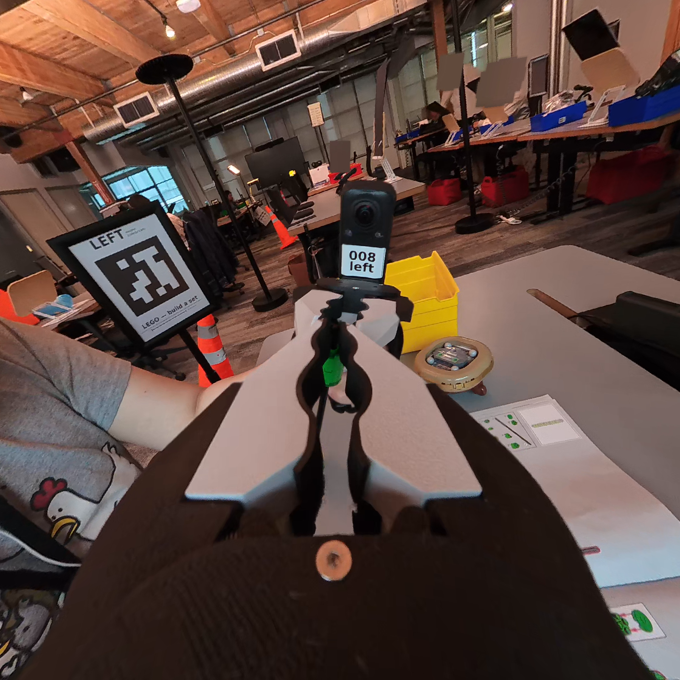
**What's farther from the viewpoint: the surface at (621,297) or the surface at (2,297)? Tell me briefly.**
It's the surface at (2,297).

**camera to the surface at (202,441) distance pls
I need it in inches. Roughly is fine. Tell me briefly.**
The depth is 3 in.

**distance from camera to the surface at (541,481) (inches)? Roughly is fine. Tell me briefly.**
The surface at (541,481) sits about 12 in away.

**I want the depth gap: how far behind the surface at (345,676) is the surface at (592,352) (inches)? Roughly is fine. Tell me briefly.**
My estimate is 15 in.

